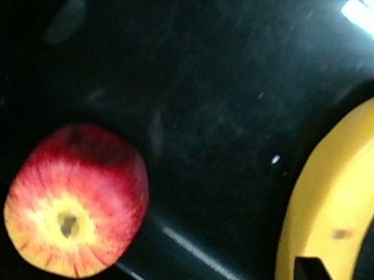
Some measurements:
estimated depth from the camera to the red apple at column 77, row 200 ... 237 millimeters
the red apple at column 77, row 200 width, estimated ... 60 millimeters
